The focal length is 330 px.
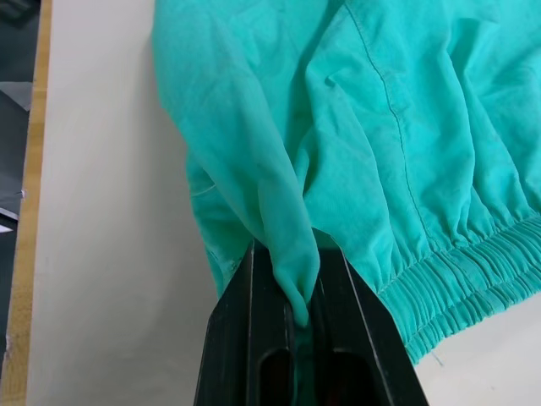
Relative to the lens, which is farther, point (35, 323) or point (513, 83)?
point (513, 83)

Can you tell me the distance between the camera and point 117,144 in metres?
0.145

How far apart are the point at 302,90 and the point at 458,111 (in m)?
0.068

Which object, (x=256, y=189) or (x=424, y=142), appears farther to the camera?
(x=424, y=142)

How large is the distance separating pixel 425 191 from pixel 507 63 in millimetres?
94

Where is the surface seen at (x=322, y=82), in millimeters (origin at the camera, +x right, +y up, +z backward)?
(20, 45, -127)

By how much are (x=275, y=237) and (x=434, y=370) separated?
82 mm

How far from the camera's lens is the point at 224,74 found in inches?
4.20

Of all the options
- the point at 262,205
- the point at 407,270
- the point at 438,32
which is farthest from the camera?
the point at 438,32

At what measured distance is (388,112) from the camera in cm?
13.1

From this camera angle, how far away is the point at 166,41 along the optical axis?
0.121 meters

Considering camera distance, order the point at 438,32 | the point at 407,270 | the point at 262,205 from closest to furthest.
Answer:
the point at 262,205 < the point at 407,270 < the point at 438,32

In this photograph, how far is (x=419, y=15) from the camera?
0.150 m

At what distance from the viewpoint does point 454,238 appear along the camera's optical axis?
116 mm

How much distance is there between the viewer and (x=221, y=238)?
0.316 ft

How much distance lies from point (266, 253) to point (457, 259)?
79 mm

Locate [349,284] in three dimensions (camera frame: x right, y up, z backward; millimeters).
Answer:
(15, -16, -65)

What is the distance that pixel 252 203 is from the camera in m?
0.086

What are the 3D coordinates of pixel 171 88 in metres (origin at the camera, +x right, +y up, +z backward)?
(-0.034, 0.038, -0.113)

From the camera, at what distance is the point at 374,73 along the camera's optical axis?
0.135m

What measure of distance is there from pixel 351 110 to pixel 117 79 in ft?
0.373

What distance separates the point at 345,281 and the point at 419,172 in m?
0.078
